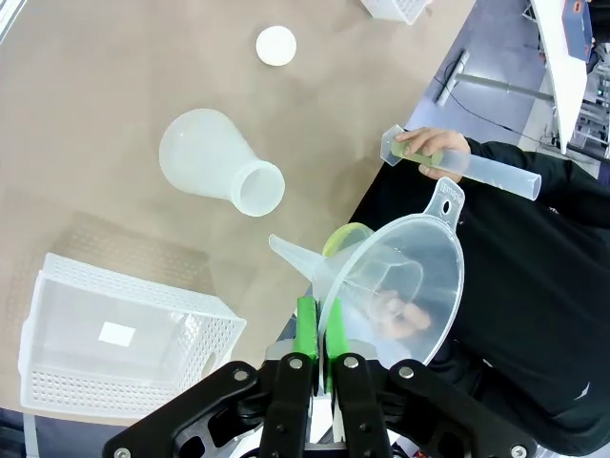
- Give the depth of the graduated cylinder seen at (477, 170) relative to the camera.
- 0.440 m.
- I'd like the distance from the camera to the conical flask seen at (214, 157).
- Maybe 0.304 m.
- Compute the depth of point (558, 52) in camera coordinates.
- It's 0.971 m away.
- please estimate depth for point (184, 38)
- Roughly 0.333 m.
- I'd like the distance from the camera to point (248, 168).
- The depth is 0.271 m.
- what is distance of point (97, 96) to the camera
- It's roughly 0.305 m from the lens.
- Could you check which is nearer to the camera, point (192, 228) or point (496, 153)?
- Looks like point (192, 228).
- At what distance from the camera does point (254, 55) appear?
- Somewhere near 0.390 m.
